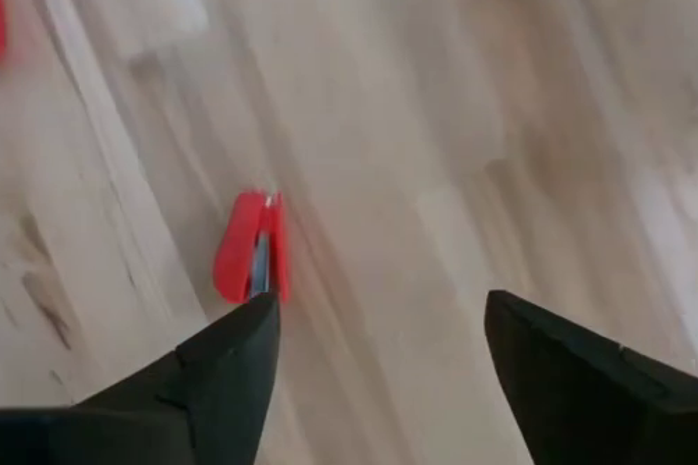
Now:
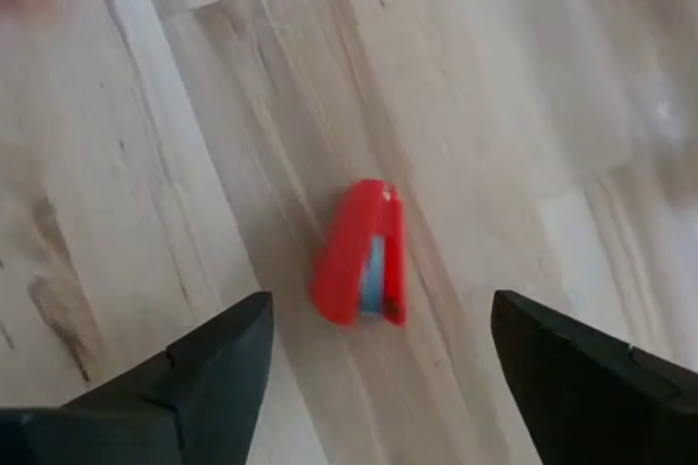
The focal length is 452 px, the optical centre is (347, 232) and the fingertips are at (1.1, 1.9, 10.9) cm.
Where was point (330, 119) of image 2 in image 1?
[235, 138]
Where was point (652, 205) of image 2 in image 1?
[527, 193]
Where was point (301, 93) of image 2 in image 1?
[211, 121]
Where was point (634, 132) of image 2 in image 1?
[507, 130]
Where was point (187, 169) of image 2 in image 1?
[129, 190]
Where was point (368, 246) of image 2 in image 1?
[254, 241]
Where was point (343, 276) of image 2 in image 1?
[235, 265]
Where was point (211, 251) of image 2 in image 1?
[150, 251]
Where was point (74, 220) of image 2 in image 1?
[51, 230]
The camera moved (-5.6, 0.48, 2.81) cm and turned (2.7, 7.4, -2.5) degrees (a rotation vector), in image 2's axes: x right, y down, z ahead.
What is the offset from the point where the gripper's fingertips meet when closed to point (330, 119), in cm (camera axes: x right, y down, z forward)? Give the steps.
In image 1: (235, 138)
Lens distortion: small
Corrected for the turn = (235, 138) rotated by (-2.7, -7.4, 2.5) degrees = (176, 150)
Disparity in x = 176 − 330 = -154 px
Pixels from centre = 176 − 347 = -171 px
Depth = (focal length × move right − pixels from centre × move ahead) / disparity = (452 × (-5.6) − (-171) × 2.81) / (-154) = (-2531.2 − (-480.51)) / (-154) = -2050.69 / (-154) = 13.3 cm
Right of the camera = (x − centre x) × depth / focal length = (330 − 347) × 13.3 / 452 = -0.5 cm
Down from the camera = (y − centre y) × depth / focal length = (119 − 232) × 13.3 / 452 = -3.3 cm
From the fingertips = (right, down, depth) − fingertips = (-0.5, -3.3, 13.3) − (1.1, 1.9, 10.9) = (-1.6, -5.2, 2.4) cm
Between the fingers? no
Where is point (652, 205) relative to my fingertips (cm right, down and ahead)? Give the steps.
In image 1: (527, 193)
Lens distortion: small
Corrected for the turn = (527, 193) rotated by (-2.7, -7.4, 2.5) degrees = (463, 222)
Disparity in x = 463 − 652 = -189 px
Pixels from centre = 463 − 347 = 116 px
Depth = (focal length × move right − pixels from centre × move ahead) / disparity = (452 × (-5.6) − 116 × 2.81) / (-189) = (-2531.2 − 325.96) / (-189) = -2857.16 / (-189) = 15.1 cm
Right of the camera = (x − centre x) × depth / focal length = (652 − 347) × 15.1 / 452 = 10.2 cm
Down from the camera = (y − centre y) × depth / focal length = (205 − 232) × 15.1 / 452 = -0.9 cm
From the fingertips = (right, down, depth) − fingertips = (10.2, -0.9, 15.1) − (1.1, 1.9, 10.9) = (9.1, -2.8, 4.2) cm
Between the fingers? no
